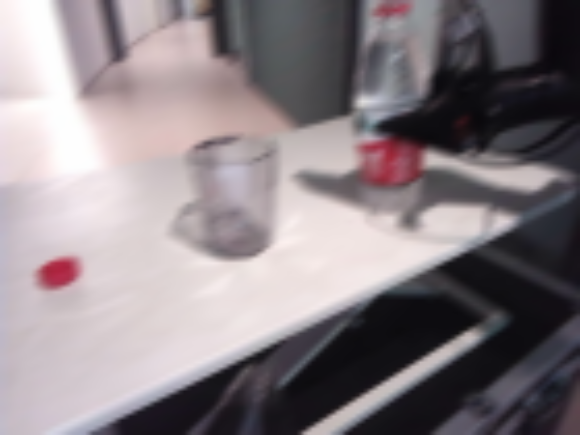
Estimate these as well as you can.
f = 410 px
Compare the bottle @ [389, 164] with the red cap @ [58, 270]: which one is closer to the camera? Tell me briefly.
Going with the red cap.
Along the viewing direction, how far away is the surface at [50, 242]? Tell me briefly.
Roughly 44.5 cm.
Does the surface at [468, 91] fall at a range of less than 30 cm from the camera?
No
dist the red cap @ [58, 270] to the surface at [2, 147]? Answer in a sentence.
They're about 317.3 cm apart.
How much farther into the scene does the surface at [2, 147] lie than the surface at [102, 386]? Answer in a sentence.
Depth difference is 261.5 cm.
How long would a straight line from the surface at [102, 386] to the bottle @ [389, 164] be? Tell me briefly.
approx 33.7 cm
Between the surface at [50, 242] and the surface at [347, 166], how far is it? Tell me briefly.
39.9 cm
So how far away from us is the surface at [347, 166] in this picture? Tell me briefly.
About 62.2 cm from the camera.
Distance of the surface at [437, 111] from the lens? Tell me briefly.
Estimated at 39.8 cm.
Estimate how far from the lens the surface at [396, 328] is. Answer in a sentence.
That's 61.4 cm.
